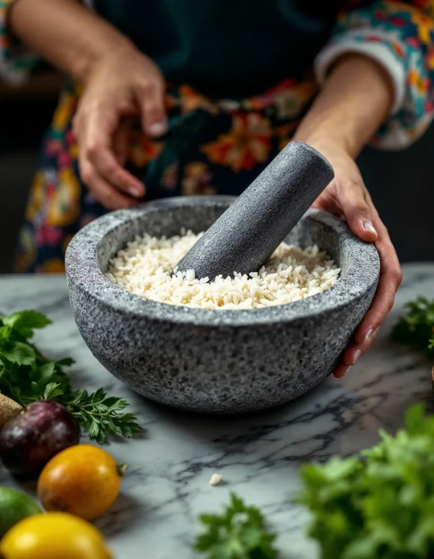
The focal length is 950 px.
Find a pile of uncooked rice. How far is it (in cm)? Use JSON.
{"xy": [221, 292], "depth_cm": 66.4}
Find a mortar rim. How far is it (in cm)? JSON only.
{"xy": [212, 318], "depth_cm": 60.4}
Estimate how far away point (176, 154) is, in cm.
93.4
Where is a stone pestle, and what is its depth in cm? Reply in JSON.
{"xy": [261, 214], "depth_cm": 71.1}
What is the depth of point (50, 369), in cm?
69.3
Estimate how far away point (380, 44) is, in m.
0.868
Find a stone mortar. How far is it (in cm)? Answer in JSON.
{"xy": [206, 334], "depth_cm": 60.1}
